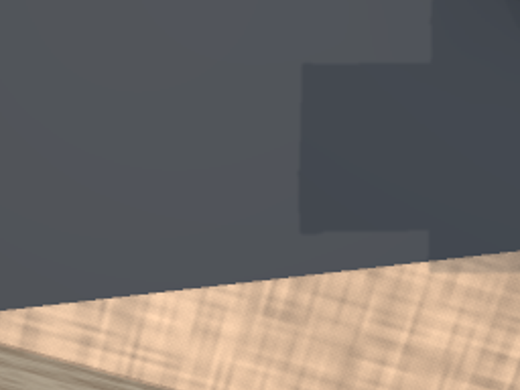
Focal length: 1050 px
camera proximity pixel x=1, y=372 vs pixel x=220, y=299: Pixel x=220, y=299
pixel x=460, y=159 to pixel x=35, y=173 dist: 4.6 inches
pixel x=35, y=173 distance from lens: 11.7 inches
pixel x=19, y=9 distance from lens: 11.3 inches
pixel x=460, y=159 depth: 11.4 inches
